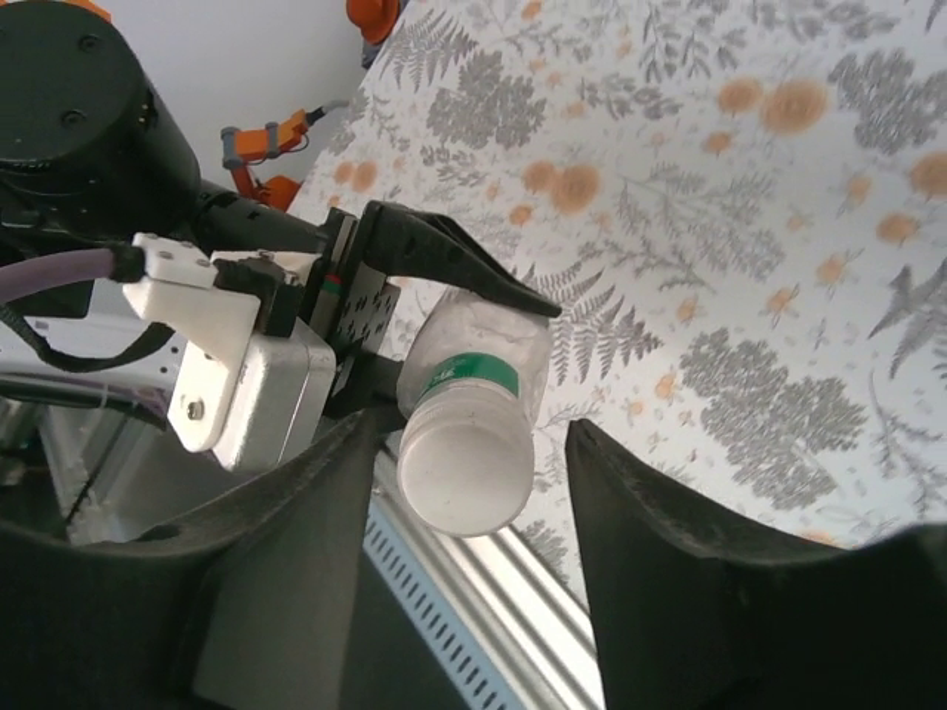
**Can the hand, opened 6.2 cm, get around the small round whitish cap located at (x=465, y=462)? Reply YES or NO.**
YES

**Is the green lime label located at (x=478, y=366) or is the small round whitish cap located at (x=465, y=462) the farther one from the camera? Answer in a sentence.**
Of the green lime label located at (x=478, y=366) and the small round whitish cap located at (x=465, y=462), the one farther from the camera is the green lime label.

